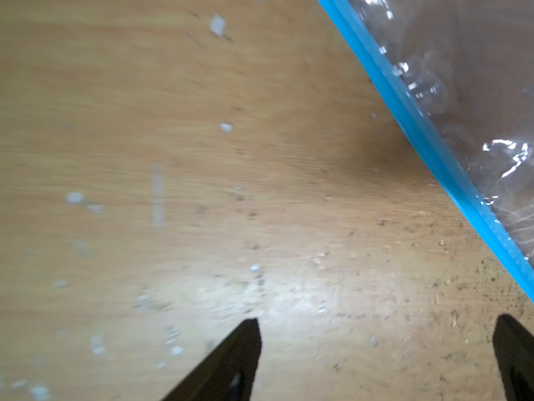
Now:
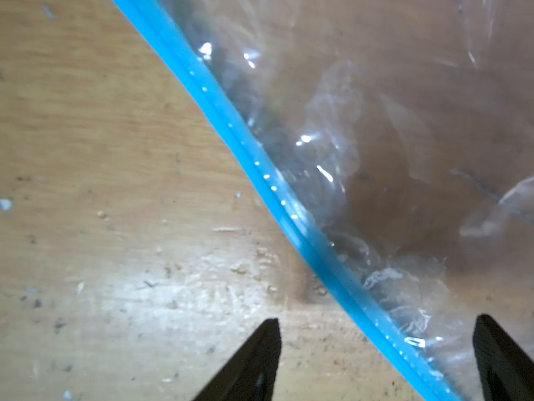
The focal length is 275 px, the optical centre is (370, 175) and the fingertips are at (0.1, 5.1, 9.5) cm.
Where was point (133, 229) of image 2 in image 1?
[303, 142]
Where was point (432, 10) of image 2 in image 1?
out of view
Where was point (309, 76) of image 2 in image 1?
[426, 26]
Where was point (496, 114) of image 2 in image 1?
out of view
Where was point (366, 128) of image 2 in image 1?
[462, 61]
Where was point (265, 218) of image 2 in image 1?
[391, 130]
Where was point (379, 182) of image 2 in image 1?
[470, 101]
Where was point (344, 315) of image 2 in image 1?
[446, 202]
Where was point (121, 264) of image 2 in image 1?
[295, 168]
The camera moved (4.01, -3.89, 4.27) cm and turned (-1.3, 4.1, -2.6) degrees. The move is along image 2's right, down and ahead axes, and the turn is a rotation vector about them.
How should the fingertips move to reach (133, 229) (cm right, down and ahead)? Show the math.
In image 1: (303, 142)
Lens distortion: small
Corrected for the turn = (303, 142) rotated by (1.3, -4.1, 2.6) degrees = (283, 131)
Parallax in x = 283 − 133 = 150 px
Pixels from centre = 283 − 370 = -87 px
Depth = (focal length × move right − pixels from centre × move ahead) / parallax = (275 × 4.01 − (-87) × 4.27) / 150 = (1102.75 − (-371.49)) / 150 = 1474.24 / 150 = 9.8 cm
Right of the camera = (x − centre x) × depth / focal length = (133 − 370) × 9.8 / 275 = -8.4 cm
Down from the camera = (y − centre y) × depth / focal length = (229 − 175) × 9.8 / 275 = 1.9 cm
From the fingertips = (right, down, depth) − fingertips = (-8.4, 1.9, 9.8) − (0.1, 5.1, 9.5) = (-8.5, -3.2, 0.3) cm
Between the fingers? no
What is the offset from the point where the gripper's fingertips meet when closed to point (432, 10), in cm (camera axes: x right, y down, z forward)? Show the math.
In image 1: out of view, so can't triangulate
Depth ≈ 9.1 cm
Right of the camera ≈ 2.1 cm
Down from the camera ≈ -5.1 cm
From the fingertips = (right, down, depth) − fingertips = (2.1, -5.1, 9.1) − (0.1, 5.1, 9.5) = (2.0, -10.2, -0.4) cm
Between the fingers? no
